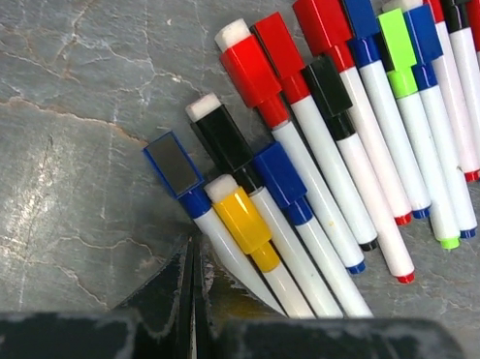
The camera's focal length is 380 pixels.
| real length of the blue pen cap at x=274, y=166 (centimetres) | 3.4 |
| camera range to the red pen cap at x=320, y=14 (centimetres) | 14.7 |
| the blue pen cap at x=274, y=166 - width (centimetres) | 1.3 |
